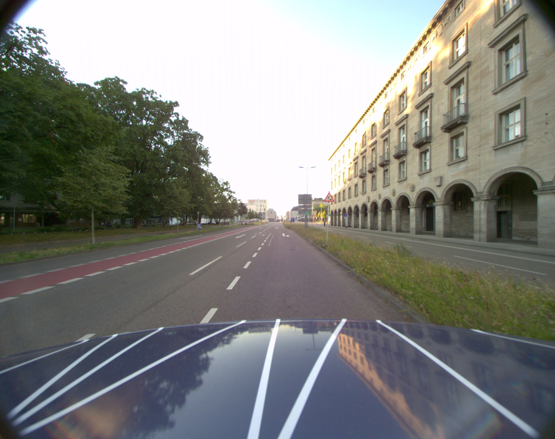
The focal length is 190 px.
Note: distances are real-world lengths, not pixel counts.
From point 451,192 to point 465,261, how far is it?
39.7 ft

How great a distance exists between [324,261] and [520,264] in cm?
798

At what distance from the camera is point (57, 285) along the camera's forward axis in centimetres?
545

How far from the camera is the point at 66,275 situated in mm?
6479

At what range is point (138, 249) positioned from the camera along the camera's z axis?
12.6 metres

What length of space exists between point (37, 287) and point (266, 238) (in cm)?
1372

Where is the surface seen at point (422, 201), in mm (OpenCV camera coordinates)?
(18427, -2544, 24917)

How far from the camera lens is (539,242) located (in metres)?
11.0

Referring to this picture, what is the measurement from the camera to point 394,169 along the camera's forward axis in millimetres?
25305

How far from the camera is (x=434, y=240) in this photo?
653 inches

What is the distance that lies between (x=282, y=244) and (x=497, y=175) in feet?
49.8

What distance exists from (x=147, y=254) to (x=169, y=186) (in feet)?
52.8

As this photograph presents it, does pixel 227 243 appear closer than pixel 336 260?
No

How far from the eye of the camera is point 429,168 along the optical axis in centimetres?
1959

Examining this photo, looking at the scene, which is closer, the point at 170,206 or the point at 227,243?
the point at 227,243

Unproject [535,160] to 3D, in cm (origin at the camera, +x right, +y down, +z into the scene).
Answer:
(1473, -349, 1118)

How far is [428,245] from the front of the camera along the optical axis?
13979mm

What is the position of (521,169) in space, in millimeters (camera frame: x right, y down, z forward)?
(14745, -3158, 11827)

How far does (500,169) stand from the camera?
13015 mm

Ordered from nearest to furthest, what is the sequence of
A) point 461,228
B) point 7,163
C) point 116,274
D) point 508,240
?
point 116,274 → point 7,163 → point 508,240 → point 461,228

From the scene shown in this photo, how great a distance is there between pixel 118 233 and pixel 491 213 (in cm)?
3361

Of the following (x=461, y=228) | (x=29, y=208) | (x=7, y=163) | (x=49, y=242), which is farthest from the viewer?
(x=29, y=208)

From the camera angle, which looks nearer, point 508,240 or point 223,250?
point 223,250
